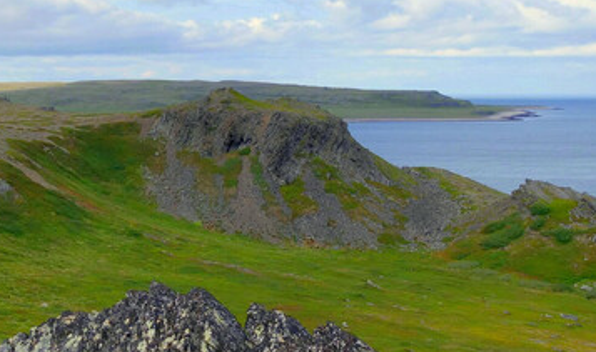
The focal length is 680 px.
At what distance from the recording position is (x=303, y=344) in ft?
88.5

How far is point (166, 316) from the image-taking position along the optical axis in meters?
31.2

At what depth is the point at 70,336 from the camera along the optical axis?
3414 centimetres

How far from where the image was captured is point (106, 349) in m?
32.1

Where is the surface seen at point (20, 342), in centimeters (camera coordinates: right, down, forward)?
(-1504, 908, 3496)

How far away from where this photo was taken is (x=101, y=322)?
33.7 metres

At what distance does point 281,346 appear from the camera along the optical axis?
27.4m

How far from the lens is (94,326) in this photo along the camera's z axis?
111 feet

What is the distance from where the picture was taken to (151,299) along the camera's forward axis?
3318 cm

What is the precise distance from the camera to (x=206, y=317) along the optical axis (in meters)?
29.8
